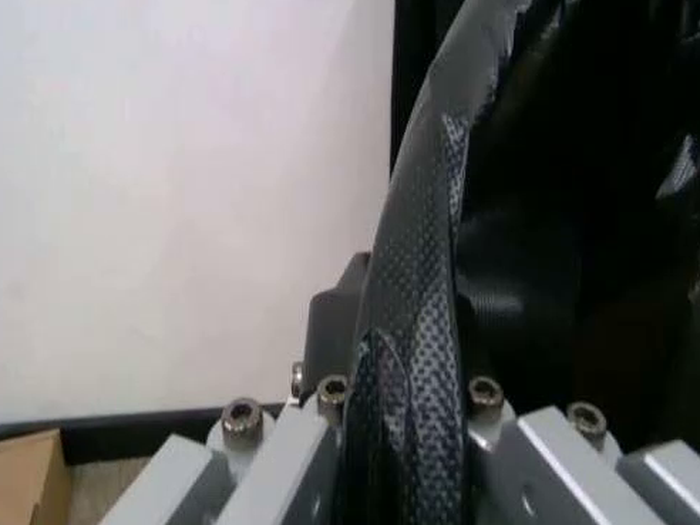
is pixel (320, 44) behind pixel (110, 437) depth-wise no
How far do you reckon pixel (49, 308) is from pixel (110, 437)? Roughly 14.6 centimeters in a straight line.
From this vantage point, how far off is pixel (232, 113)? 42.5 centimeters from the camera.
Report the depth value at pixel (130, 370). 51.9 centimeters or so.
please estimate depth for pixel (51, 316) Depth: 48.2 centimeters.
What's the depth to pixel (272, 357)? Pixel (272, 357) sits about 53.4 centimeters away.
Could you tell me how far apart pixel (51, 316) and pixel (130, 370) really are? 9.1 centimeters or so.
